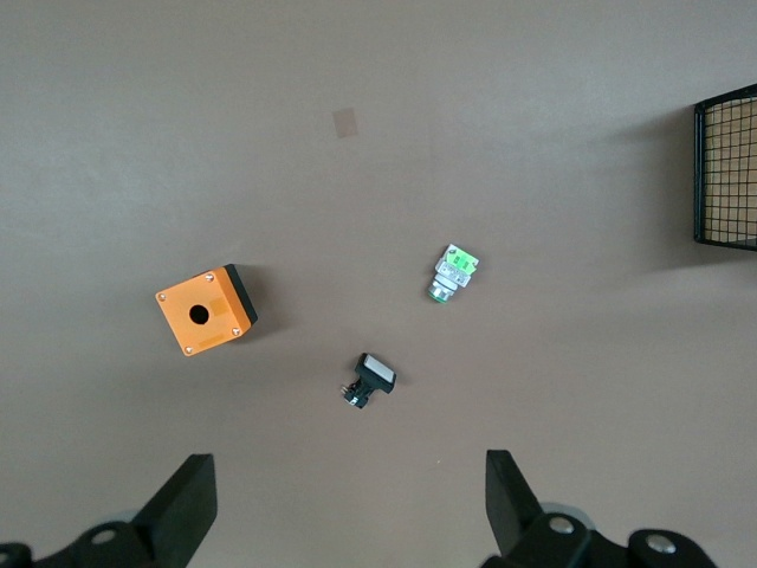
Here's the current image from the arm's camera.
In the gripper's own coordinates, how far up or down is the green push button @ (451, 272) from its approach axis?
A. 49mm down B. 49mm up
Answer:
B
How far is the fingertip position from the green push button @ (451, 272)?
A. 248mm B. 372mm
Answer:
B
